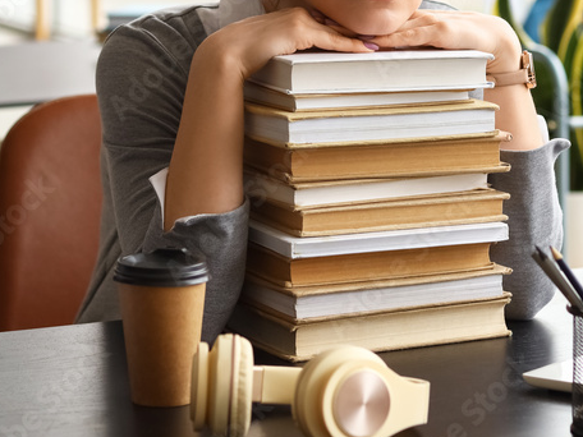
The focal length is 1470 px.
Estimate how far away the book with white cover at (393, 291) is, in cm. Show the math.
Edge pixels: (248, 299), (504, 289)
True size ≈ 22.1 cm
Size in pixels = √((504 − 248)² + (299 − 289)²) = 256 px
Depth = focal length × true size ÷ size in pixels = 1470 × 22.1 ÷ 256 = 126.9 cm
